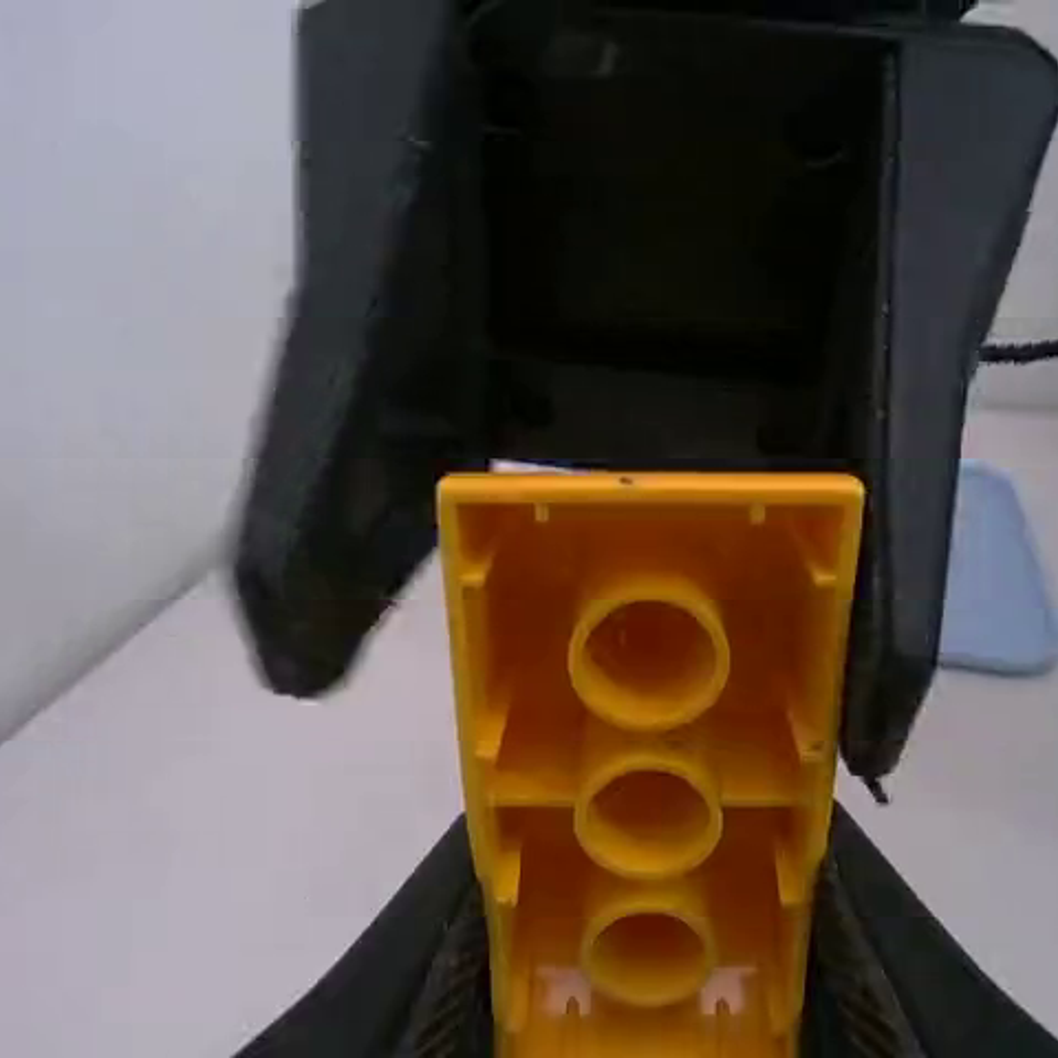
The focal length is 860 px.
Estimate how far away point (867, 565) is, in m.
0.07
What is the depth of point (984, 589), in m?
0.58
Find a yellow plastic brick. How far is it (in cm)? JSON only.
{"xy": [649, 622], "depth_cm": 8.1}
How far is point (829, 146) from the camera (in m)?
0.11
